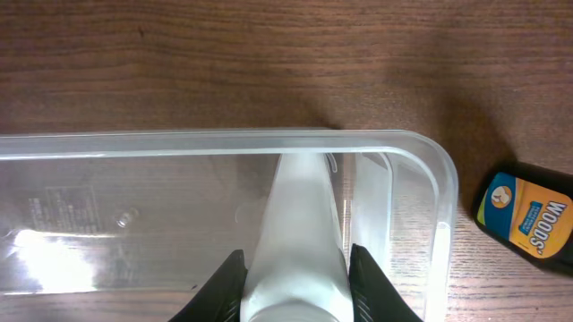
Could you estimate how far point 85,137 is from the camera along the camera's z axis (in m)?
0.185

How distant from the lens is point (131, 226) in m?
0.200

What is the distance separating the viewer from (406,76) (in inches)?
7.13

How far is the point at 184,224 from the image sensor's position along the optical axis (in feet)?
0.658

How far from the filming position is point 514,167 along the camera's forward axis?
18.1cm

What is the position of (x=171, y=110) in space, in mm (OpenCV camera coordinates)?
(-71, -31, 182)

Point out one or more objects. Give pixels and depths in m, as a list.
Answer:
- dark bottle [528,219]: 0.156 m

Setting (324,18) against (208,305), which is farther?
(324,18)

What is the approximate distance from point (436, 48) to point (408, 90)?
1.17 inches

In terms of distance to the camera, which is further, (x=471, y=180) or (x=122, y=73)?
(x=471, y=180)

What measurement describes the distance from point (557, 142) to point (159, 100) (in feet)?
0.865

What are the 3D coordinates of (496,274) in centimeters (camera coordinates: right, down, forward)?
(16.0, 8.6, 21.6)

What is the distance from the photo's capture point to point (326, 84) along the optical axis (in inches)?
7.12

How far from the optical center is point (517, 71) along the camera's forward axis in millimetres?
183

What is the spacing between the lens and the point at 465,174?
7.76 inches

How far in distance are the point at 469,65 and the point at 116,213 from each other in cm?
25.1

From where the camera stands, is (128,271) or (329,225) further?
(128,271)

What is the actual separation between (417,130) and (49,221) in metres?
0.256
